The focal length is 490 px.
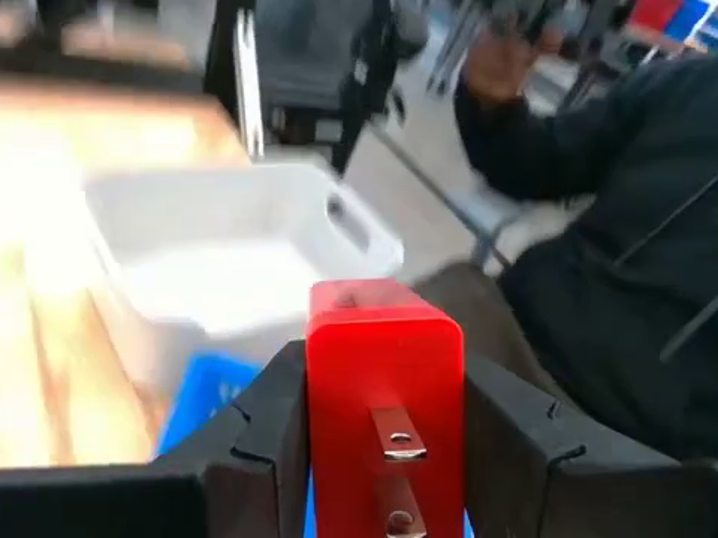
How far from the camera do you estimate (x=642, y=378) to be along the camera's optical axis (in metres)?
0.467

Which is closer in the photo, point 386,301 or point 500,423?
point 500,423

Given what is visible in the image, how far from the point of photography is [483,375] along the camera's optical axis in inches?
3.41

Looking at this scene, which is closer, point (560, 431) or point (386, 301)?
point (560, 431)

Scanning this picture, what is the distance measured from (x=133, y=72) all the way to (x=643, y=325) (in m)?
0.617

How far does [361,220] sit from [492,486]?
1.025 feet

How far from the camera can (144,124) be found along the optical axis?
51.3 centimetres

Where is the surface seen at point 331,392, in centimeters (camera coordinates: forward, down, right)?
(8.3, 2.1, -0.5)

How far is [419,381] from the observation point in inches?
3.33

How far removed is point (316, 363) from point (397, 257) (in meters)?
0.272

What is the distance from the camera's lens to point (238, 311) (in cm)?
36.1

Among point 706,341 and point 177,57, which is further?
point 177,57

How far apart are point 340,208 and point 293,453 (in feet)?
1.098

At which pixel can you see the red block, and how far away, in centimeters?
[385, 374], 8.4 centimeters

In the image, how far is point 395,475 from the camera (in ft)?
0.276

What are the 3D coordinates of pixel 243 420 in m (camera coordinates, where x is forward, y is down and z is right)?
(0.068, 0.022, -0.017)

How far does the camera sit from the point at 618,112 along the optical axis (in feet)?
1.770

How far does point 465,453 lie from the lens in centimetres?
8.8
